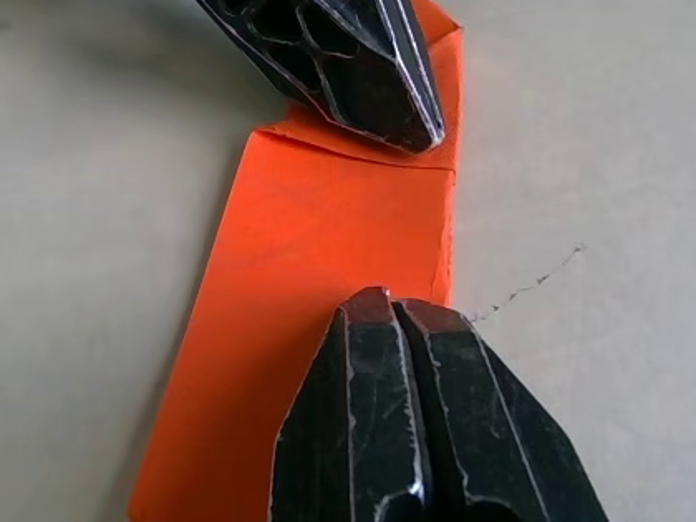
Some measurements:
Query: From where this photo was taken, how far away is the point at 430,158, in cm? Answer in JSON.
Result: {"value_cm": 13}
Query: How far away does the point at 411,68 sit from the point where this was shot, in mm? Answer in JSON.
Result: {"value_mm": 117}
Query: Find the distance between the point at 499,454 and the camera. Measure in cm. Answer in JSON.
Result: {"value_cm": 6}
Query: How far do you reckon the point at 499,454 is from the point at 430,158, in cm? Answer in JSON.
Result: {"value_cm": 8}
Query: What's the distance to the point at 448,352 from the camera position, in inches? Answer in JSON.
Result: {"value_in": 3}
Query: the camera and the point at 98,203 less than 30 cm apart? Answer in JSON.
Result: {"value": true}
